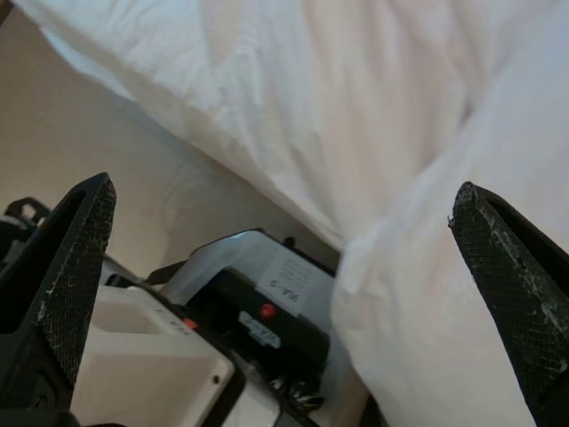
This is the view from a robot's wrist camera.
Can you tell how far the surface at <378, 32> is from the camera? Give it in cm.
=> 46.9 cm
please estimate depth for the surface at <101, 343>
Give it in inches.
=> 16.8 in
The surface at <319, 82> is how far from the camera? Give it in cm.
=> 45.1 cm
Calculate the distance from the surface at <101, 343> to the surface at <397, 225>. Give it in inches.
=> 12.0 in
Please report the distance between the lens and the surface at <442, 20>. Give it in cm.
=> 46.2 cm
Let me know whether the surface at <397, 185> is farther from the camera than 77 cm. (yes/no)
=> No
